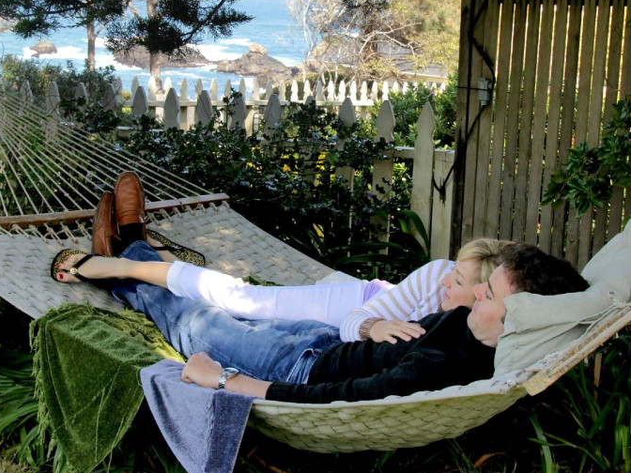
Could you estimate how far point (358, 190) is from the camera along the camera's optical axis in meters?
3.74

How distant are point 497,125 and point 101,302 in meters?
1.82

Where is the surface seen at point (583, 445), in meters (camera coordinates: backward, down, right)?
(-2.07, 0.57, 0.73)

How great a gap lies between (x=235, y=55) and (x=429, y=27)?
74.2 ft

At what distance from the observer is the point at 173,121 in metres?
4.55

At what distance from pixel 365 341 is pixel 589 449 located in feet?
2.21

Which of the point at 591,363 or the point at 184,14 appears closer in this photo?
the point at 591,363

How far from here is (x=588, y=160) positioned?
2986 millimetres

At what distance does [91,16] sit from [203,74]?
24.8 meters

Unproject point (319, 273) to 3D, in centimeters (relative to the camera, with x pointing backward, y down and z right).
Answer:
(-291, 14, 2)

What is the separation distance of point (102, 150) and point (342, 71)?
43.1 feet

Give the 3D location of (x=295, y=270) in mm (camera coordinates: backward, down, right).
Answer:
(-2937, 134, -79)

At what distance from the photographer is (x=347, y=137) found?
3847mm

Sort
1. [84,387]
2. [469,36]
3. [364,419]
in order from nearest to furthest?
[364,419], [84,387], [469,36]

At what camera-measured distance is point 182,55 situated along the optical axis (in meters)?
4.88

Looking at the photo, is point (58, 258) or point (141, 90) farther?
point (141, 90)

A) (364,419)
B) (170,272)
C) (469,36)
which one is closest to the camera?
(364,419)

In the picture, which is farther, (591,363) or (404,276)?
(404,276)

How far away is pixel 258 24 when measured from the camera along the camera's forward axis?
46.8 metres

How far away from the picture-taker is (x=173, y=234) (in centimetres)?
305

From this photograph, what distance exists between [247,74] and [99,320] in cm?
2369

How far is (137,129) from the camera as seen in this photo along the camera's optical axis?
4.07m

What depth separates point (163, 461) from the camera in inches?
82.8
